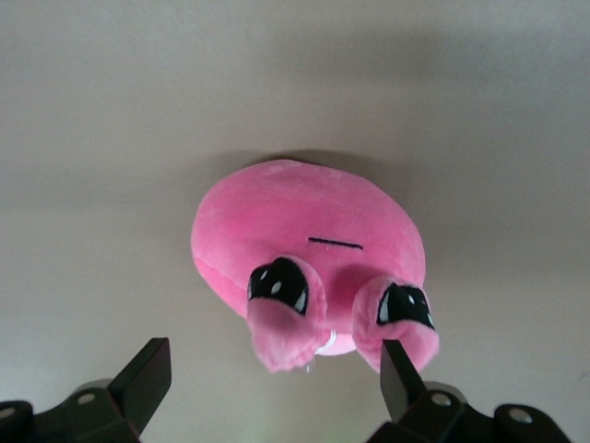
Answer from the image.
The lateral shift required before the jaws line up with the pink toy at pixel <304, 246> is 1.4 centimetres to the right.
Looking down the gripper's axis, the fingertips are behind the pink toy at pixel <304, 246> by 6.5 centimetres.
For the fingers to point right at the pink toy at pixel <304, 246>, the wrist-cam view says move up.
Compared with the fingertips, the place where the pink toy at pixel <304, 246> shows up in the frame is higher.
